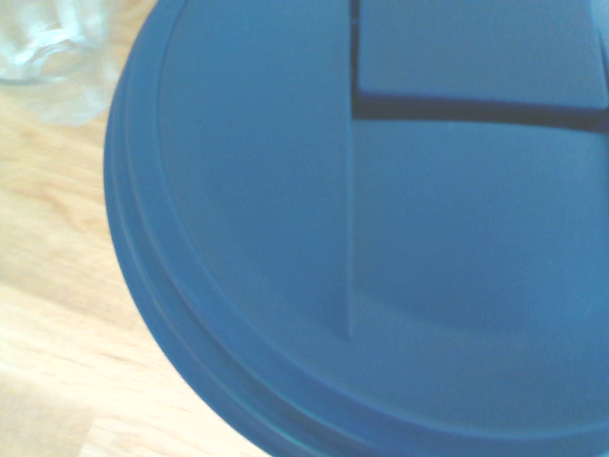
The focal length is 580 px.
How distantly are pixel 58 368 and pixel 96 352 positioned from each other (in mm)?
27

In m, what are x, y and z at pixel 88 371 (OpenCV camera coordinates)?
(-0.151, 0.103, 0.404)

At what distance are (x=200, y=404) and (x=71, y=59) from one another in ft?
0.857

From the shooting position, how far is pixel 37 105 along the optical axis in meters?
0.405

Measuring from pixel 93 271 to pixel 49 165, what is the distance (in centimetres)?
8.0

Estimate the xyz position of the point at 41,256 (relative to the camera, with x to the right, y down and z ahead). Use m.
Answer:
(-0.183, 0.023, 0.403)

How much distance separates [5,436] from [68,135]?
0.209m

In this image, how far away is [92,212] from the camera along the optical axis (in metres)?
0.411

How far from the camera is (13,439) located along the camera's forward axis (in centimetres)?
39.3

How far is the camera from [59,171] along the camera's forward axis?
408mm

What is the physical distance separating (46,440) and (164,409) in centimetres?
7.9

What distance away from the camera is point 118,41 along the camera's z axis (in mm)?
419

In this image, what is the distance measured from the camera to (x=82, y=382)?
1.322ft

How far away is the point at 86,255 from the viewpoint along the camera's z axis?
408 millimetres

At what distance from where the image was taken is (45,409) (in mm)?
398

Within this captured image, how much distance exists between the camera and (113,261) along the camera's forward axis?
41.2 cm

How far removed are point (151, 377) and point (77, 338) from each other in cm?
5.8

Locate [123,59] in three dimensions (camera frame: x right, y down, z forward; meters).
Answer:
(-0.132, -0.118, 0.420)
